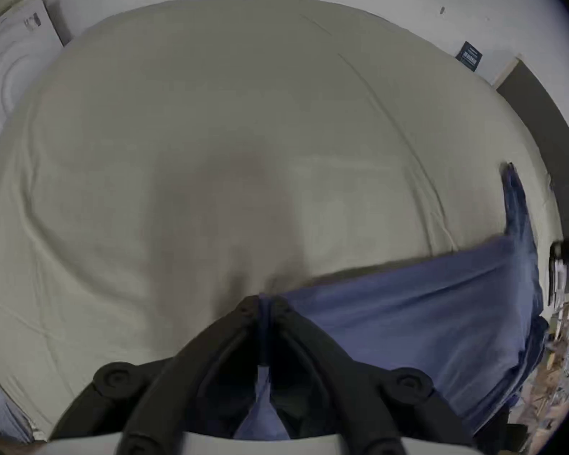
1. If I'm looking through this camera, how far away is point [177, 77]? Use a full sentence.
The distance from the camera to point [177, 77] is 17.4 cm.
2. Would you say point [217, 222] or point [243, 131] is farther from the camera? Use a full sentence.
Between point [243, 131] and point [217, 222], the one that lies farther from the camera is point [243, 131].
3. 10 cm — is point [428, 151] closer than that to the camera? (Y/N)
N
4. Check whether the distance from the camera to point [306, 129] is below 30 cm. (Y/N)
Y
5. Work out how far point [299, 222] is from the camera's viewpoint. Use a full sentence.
In camera coordinates, point [299, 222] has a depth of 14.9 cm.
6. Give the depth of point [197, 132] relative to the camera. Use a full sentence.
The camera sees point [197, 132] at a depth of 15.6 cm.
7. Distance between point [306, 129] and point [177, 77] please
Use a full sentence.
The distance separating point [306, 129] and point [177, 77] is roughly 17.0 cm.
